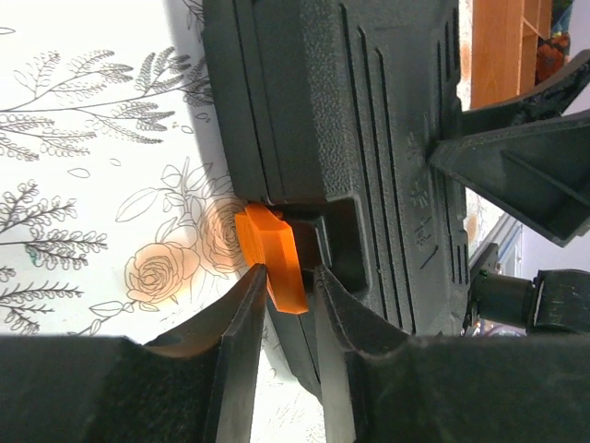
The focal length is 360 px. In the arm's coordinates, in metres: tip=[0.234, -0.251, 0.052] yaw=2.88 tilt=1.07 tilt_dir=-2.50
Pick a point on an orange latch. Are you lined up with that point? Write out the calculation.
Orange latch: at (267, 240)
Going straight down, the gripper lands at: (288, 271)
Error right in the image ≈ -0.008 m
Error up in the image ≈ 0.013 m
Image right, in the arm's axes = (cos(yaw), sin(yaw)) = (cos(2.88), sin(2.88)) = (-0.966, 0.259)
Image up, in the arm's axes = (-sin(yaw), cos(yaw)) = (-0.259, -0.966)
Move = error right × image right + error up × image up = -0.008 × (-0.966, 0.259) + 0.013 × (-0.259, -0.966) = (0.004, -0.015) m
New position = tip + move = (0.234, -0.251) + (0.004, -0.015) = (0.238, -0.266) m
Length of the move = √(0.004² + (-0.015)²) = 0.016 m
Lined up (within 0.02 m)? 0.016 < 0.02, so yes
